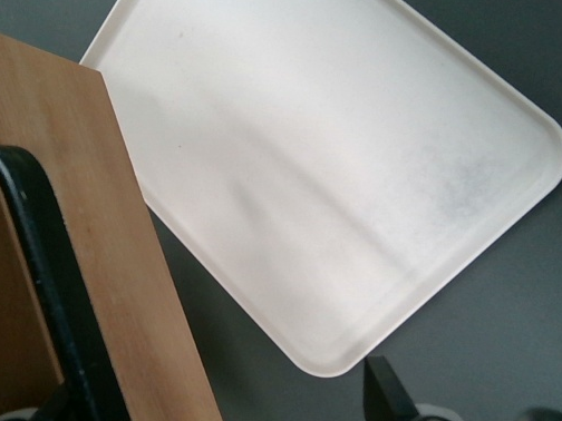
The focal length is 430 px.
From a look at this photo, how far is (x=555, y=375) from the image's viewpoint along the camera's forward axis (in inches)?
12.51

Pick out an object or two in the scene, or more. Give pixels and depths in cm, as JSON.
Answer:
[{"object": "black handle", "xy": [55, 271], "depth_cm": 11.2}]

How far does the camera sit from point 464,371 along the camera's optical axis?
1.105ft

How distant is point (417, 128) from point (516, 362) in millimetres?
190

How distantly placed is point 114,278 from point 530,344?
11.77 inches

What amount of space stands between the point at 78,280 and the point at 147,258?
0.086 m

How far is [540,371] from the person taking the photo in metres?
0.321

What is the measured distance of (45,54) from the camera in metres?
0.192

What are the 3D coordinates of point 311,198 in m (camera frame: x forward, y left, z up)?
(0.362, -0.025, 0.010)

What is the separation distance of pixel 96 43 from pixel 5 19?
13.6 centimetres

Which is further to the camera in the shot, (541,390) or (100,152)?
(541,390)

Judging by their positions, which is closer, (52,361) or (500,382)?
(52,361)

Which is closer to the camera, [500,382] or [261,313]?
[500,382]

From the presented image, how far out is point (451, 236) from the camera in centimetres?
33.1

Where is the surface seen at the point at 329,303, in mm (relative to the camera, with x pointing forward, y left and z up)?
(364, -40, -79)

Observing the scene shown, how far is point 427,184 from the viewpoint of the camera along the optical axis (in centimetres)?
33.3

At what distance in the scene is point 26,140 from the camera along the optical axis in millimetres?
165

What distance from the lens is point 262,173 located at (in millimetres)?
374
